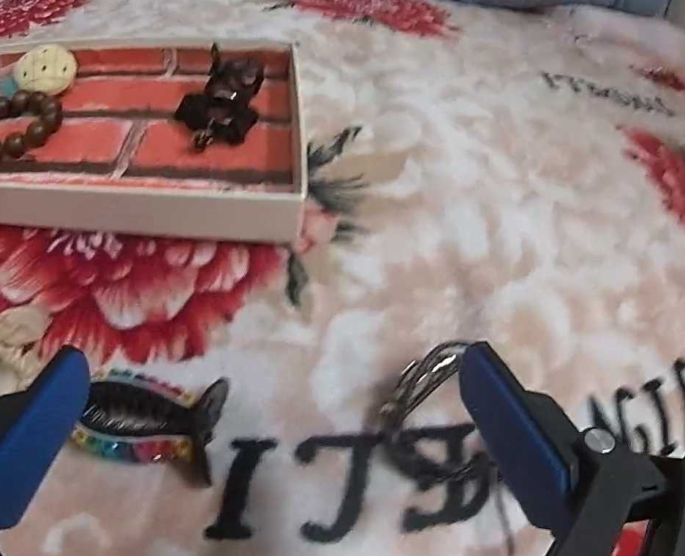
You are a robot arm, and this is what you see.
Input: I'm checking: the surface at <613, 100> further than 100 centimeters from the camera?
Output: nope
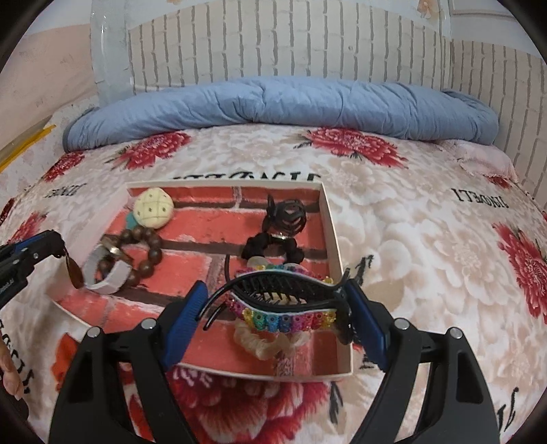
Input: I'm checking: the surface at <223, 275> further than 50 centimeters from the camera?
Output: nope
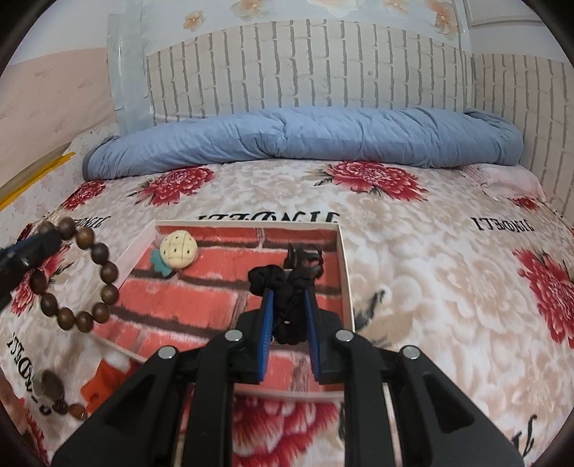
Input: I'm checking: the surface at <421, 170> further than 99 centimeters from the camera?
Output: nope
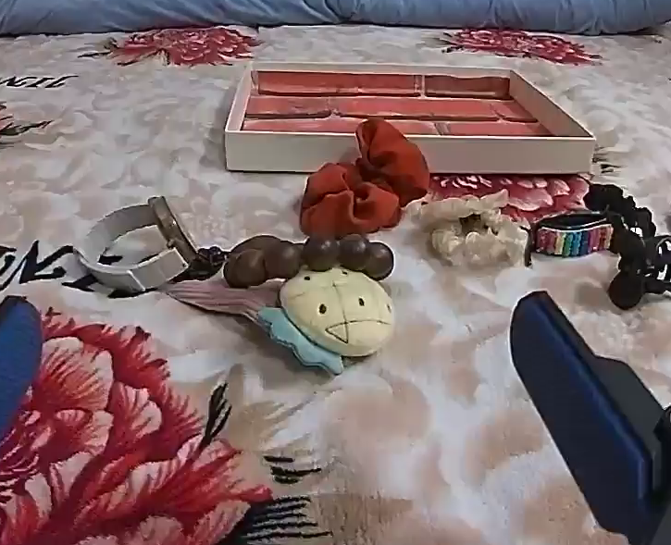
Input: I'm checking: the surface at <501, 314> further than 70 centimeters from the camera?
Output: nope
